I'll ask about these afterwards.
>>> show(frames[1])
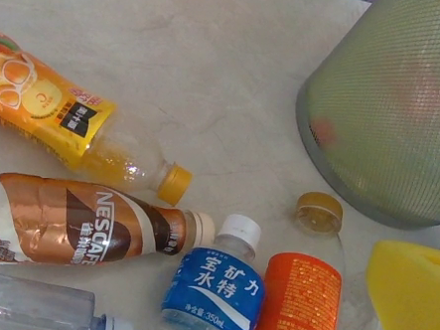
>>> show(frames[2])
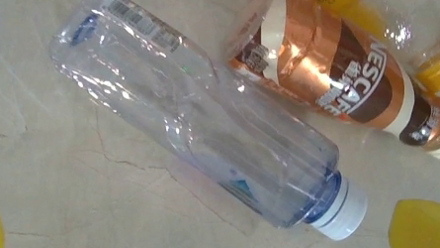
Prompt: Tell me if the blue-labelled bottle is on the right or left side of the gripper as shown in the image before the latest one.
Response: Right.

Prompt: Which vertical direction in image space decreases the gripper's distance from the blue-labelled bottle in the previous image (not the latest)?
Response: Down.

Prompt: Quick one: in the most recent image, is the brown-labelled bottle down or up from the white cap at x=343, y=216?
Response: Up.

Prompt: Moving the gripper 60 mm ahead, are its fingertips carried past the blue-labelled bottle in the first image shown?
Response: Nope.

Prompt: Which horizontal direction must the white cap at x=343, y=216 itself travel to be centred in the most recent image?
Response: Left.

